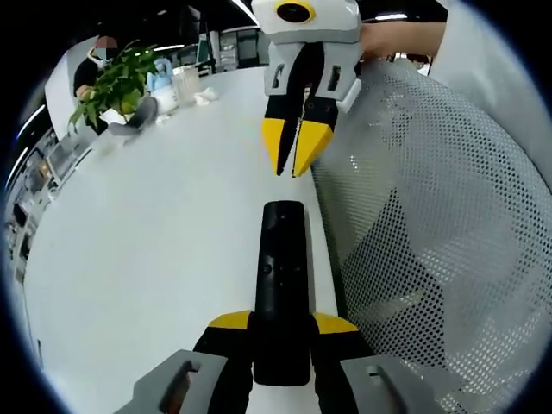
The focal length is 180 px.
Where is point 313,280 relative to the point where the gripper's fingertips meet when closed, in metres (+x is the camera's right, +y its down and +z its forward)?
(0.025, -0.003, 0.021)

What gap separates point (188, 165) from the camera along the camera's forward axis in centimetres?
23.8

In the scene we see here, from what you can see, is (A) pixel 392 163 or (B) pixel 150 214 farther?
(B) pixel 150 214

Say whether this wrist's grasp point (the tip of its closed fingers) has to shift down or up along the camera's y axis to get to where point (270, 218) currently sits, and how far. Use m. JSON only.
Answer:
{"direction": "up", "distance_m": 0.054}

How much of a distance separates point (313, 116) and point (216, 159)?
17.5 cm

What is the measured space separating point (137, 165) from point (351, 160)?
0.374 m

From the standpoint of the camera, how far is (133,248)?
0.157 meters

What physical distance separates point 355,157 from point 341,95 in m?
0.097

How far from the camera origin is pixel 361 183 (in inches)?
7.22

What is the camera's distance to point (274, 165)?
0.453ft

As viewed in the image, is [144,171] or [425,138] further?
[144,171]

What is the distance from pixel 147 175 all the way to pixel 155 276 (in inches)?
7.49

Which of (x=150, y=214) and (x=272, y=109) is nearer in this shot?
(x=272, y=109)

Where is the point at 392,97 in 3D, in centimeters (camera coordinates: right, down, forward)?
(11.2, -13.2, 13.4)

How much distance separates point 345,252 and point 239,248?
108mm

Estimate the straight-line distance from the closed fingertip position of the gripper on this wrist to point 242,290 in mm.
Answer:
37

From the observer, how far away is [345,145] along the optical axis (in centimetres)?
20.6

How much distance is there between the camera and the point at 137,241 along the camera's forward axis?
163 millimetres

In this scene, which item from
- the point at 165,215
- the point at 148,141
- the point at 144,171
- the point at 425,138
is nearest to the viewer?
the point at 425,138

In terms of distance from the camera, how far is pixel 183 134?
1.003ft

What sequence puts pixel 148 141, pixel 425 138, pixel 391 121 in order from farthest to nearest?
pixel 148 141 → pixel 391 121 → pixel 425 138

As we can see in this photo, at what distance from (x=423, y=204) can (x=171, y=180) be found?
0.300 metres

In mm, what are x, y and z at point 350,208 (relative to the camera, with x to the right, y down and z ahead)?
(71, -16, 192)

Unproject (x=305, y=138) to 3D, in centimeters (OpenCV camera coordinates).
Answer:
(1.5, -6.3, 12.5)

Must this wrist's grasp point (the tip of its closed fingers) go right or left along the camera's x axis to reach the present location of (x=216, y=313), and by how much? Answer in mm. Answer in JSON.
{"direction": "left", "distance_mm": 53}

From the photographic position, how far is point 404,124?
129 mm

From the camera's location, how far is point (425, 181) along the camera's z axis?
0.387 ft
